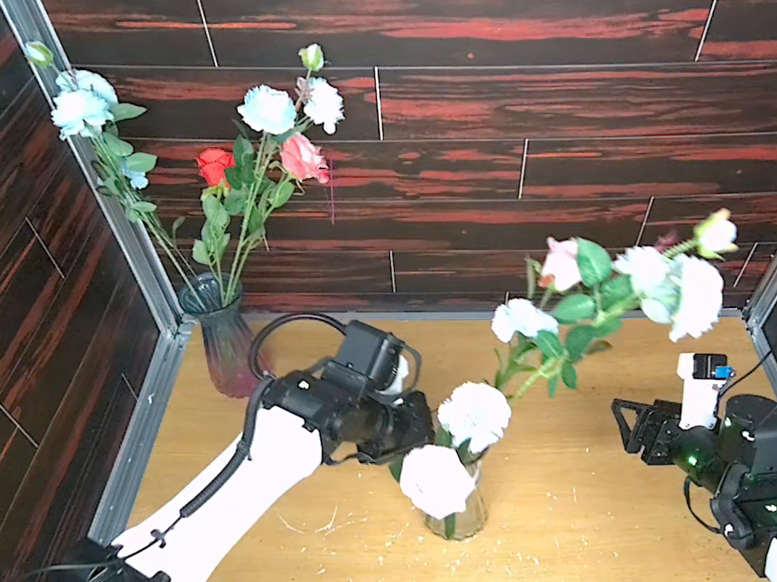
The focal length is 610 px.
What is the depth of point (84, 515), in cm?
96.8
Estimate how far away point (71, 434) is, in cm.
93.9
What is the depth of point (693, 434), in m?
0.719
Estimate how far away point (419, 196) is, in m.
1.026
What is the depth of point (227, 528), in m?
0.484
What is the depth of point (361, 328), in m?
0.641
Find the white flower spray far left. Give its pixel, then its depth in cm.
(84, 103), 80.7 cm
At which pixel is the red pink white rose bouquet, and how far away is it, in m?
(275, 151), 0.859 m
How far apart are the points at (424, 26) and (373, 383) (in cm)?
51.2
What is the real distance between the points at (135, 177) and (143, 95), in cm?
11.9
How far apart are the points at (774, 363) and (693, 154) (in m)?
0.483
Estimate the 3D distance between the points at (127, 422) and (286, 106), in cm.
64.6
